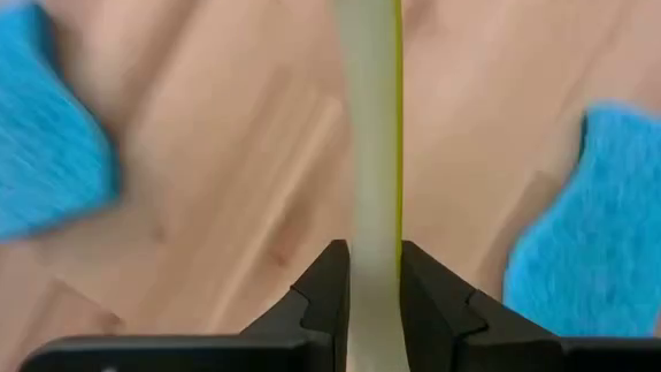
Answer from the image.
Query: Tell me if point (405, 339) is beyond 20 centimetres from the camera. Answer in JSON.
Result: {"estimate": false}
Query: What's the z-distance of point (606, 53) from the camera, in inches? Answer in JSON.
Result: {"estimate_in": 6.5}
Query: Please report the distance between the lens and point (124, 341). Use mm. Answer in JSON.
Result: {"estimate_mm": 36}
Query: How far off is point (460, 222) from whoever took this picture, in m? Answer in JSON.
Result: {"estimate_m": 0.172}
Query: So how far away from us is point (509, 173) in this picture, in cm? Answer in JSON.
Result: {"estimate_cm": 16.9}
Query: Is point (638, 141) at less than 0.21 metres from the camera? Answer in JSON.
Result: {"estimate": true}
